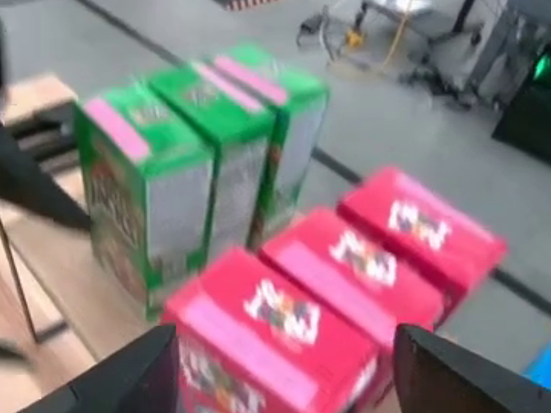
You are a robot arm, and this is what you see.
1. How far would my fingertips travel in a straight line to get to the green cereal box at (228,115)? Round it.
Approx. 19cm
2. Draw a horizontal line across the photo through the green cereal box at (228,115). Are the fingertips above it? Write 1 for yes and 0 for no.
0
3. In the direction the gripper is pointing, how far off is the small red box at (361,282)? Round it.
Approx. 9cm
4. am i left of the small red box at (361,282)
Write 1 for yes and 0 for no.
1
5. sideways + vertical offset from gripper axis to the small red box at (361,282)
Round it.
4cm right, 2cm down
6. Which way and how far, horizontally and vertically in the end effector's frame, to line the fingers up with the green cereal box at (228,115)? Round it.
2cm left, 4cm up
